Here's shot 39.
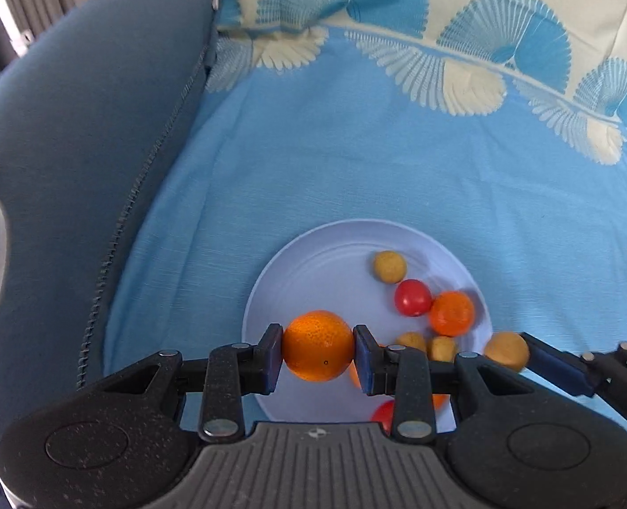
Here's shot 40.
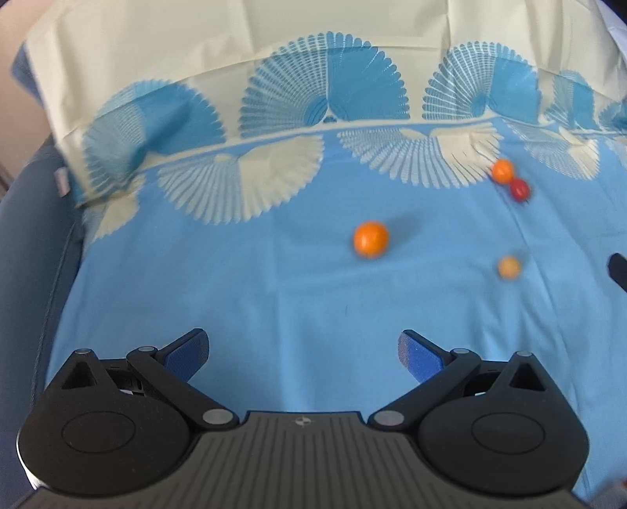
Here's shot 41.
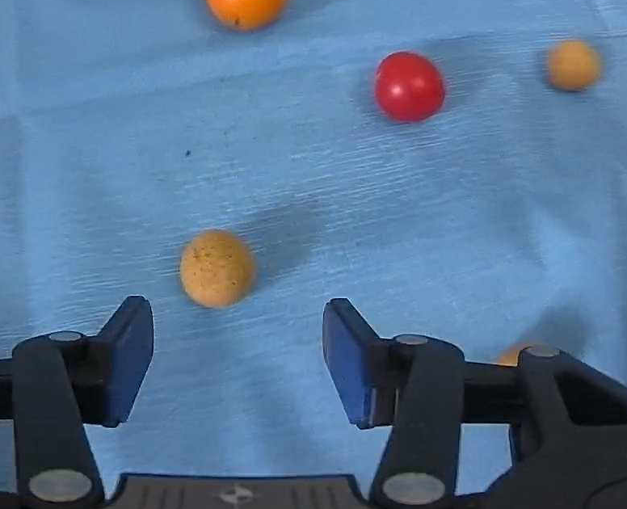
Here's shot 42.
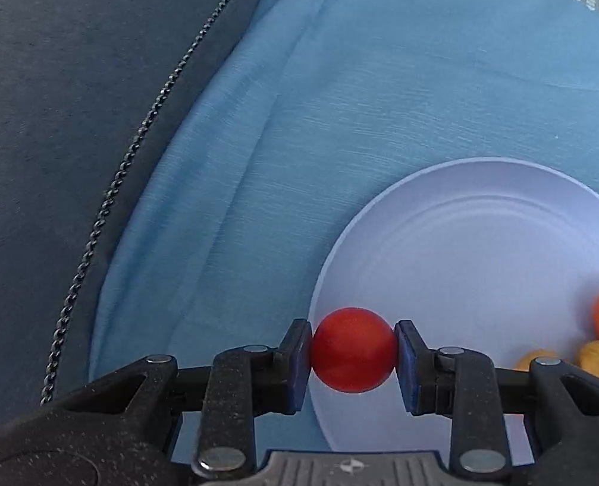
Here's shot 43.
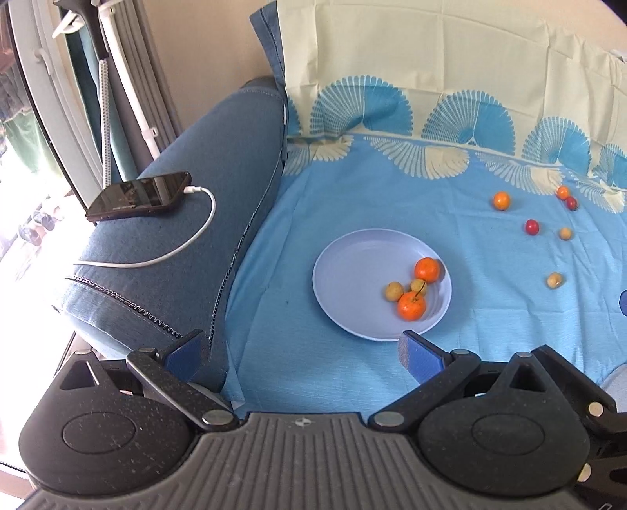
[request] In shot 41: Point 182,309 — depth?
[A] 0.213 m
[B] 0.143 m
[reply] [A]
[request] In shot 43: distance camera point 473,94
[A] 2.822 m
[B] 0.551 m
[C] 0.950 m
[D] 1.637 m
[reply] [B]
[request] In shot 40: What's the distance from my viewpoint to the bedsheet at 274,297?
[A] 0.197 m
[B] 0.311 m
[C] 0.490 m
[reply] [B]
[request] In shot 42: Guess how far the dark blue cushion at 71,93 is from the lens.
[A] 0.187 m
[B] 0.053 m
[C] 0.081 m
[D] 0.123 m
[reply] [A]
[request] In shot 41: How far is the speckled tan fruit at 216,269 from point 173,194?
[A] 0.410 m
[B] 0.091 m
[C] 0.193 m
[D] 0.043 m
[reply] [D]
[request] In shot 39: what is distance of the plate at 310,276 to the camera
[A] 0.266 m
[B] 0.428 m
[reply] [A]
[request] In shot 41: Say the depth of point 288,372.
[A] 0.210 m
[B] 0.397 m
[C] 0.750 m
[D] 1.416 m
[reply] [A]
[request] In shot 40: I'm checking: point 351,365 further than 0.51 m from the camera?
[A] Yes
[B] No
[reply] [B]
